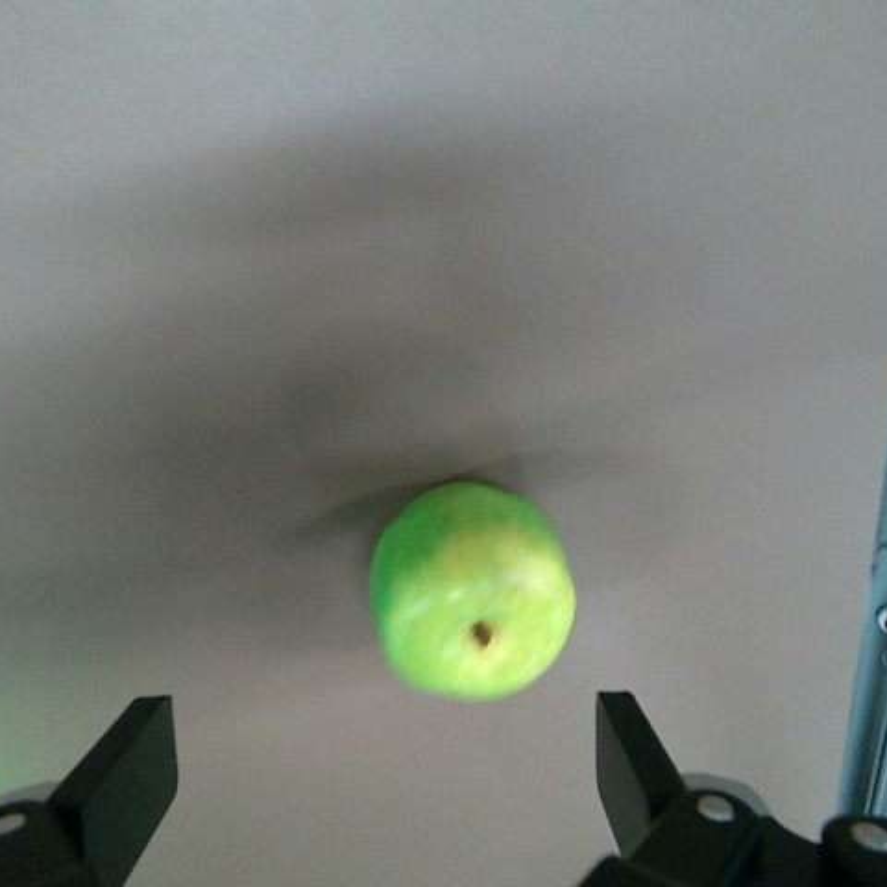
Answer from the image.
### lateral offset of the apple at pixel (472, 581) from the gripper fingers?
1.0 inches to the right

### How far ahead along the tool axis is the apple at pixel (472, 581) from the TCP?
3.7 inches

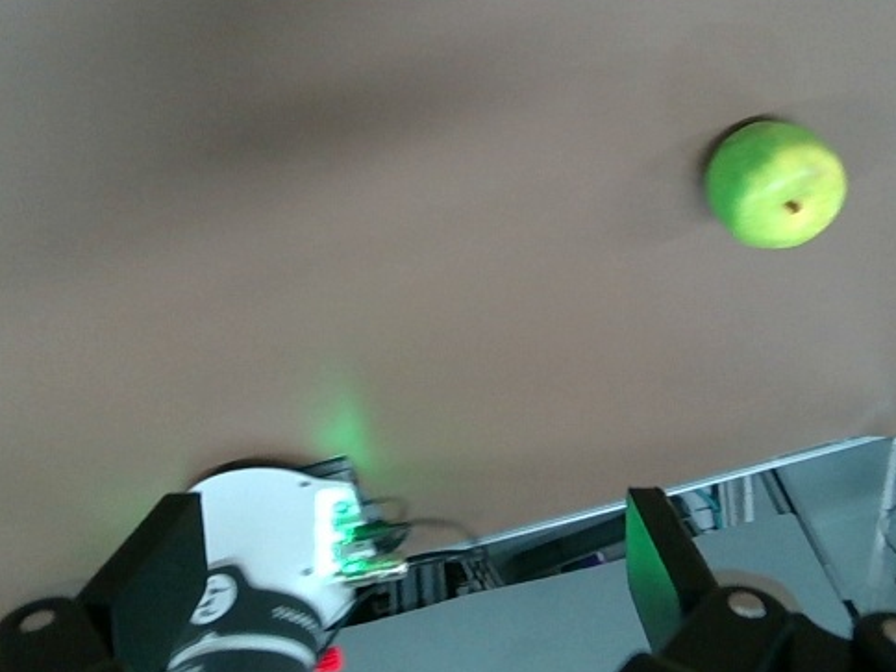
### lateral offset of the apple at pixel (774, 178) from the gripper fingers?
8.1 inches to the right

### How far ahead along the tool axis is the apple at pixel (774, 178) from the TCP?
11.2 inches

